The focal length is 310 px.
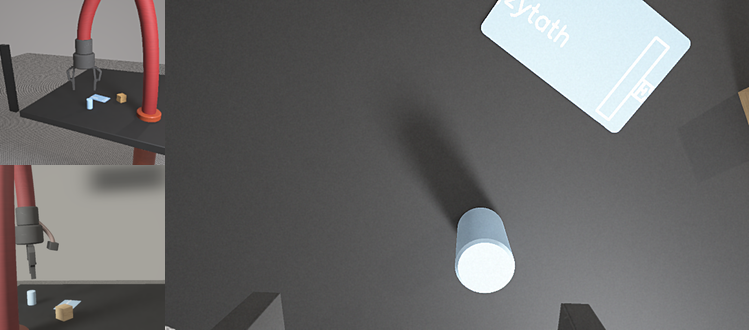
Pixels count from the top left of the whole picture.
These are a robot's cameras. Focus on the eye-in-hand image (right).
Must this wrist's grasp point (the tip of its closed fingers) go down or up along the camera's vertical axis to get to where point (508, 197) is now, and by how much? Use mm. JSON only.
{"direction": "up", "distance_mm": 26}

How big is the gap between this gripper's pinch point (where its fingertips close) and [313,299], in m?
0.12

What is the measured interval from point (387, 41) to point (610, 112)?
11.5 centimetres

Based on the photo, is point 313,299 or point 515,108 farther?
point 313,299

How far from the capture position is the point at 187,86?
156mm

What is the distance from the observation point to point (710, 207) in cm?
16.1

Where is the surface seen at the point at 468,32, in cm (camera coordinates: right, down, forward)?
(0.6, -6.4, 14.7)

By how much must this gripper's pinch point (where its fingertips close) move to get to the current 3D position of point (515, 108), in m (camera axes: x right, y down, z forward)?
(0.040, -0.072, 0.067)

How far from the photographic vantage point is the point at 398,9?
14.6cm

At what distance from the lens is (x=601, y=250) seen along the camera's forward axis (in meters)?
0.17

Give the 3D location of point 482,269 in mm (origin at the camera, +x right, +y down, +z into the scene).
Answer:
(11, 44, 128)

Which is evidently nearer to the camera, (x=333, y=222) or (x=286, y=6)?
(x=286, y=6)

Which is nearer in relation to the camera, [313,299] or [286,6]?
[286,6]

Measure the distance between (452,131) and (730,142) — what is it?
0.14 meters

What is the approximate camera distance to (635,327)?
0.580 feet

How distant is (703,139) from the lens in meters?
0.15

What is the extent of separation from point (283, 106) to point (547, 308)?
0.596 ft

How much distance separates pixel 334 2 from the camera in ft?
0.48

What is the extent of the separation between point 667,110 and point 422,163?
0.412ft

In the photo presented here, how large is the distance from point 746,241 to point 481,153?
15.0cm

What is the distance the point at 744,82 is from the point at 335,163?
0.682ft

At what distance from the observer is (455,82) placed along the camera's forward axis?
0.499 feet

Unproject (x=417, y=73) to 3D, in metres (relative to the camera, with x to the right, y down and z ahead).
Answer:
(-0.020, -0.045, 0.152)

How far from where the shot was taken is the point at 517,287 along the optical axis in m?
0.17

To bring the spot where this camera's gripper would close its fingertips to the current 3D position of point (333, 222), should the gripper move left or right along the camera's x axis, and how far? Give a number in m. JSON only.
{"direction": "left", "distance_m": 0.058}
